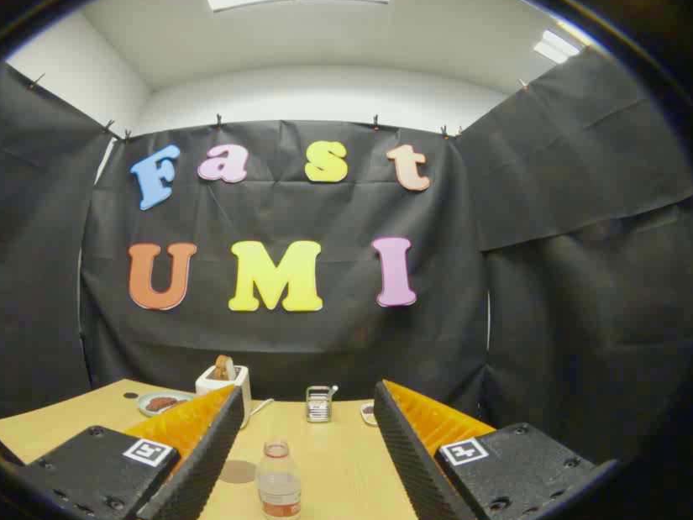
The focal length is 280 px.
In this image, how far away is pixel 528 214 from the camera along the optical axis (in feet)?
2.915

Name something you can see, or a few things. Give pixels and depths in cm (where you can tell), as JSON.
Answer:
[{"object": "round brown coaster", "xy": [238, 470], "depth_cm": 36.3}, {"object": "small clear bottle", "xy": [280, 494]}]

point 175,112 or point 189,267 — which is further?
point 175,112

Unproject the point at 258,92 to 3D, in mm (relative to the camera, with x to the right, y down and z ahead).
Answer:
(-622, -1532, 1700)

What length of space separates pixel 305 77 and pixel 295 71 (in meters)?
0.174

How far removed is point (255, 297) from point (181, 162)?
88.5 centimetres

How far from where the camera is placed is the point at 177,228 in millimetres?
1008

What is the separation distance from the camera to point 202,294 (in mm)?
933

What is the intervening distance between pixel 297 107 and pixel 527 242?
168.9 cm

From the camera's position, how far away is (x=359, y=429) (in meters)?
0.599

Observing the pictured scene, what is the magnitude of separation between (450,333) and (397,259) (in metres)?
0.398

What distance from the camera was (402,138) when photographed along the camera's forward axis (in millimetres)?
1279

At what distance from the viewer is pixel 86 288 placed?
2.766 feet

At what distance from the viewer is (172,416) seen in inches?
3.40

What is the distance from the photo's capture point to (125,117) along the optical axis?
1.563 metres

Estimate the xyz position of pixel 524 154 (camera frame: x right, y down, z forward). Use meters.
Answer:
(0.762, -0.510, 0.888)

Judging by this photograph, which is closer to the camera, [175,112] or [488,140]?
[488,140]
